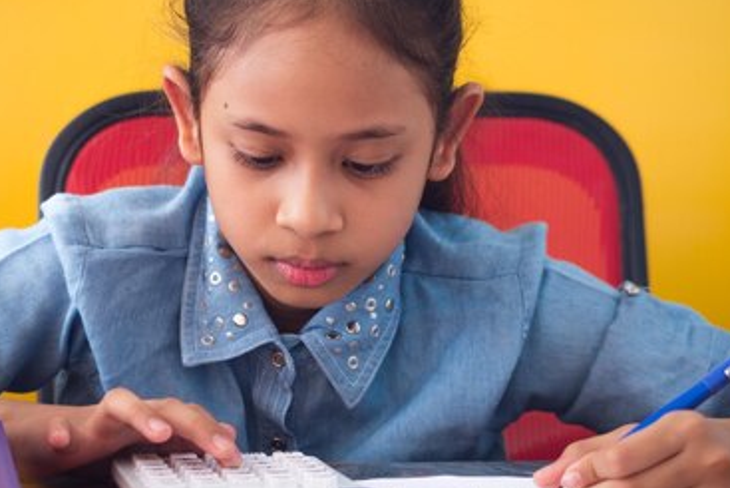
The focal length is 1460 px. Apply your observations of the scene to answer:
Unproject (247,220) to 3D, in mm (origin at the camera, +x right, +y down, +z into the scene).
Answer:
(-73, -15, 907)

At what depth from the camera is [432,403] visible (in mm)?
1029

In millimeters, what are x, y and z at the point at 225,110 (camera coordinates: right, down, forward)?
(-86, -82, 899)

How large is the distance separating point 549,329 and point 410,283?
11 cm

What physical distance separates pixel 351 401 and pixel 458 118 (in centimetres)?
22

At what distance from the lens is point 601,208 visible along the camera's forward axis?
1332 mm

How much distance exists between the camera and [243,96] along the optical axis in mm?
889

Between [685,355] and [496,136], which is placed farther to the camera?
[496,136]

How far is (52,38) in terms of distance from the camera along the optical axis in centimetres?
180

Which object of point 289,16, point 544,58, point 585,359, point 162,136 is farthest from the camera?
point 544,58

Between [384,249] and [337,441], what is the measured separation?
164 millimetres

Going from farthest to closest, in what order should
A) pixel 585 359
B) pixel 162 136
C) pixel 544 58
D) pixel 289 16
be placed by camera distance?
pixel 544 58 → pixel 162 136 → pixel 585 359 → pixel 289 16

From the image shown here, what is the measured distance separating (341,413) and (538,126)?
41cm

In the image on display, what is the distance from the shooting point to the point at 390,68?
35.6 inches

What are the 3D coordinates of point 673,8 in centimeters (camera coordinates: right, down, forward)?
(39, -29, 185)

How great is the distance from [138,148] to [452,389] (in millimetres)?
415

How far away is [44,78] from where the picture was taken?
1.80m

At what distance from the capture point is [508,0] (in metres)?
1.83

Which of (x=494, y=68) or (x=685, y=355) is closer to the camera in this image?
(x=685, y=355)

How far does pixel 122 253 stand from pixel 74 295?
0.15ft

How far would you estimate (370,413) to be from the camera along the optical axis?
1.04m

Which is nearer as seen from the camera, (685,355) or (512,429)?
(685,355)

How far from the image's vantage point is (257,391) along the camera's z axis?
103 cm
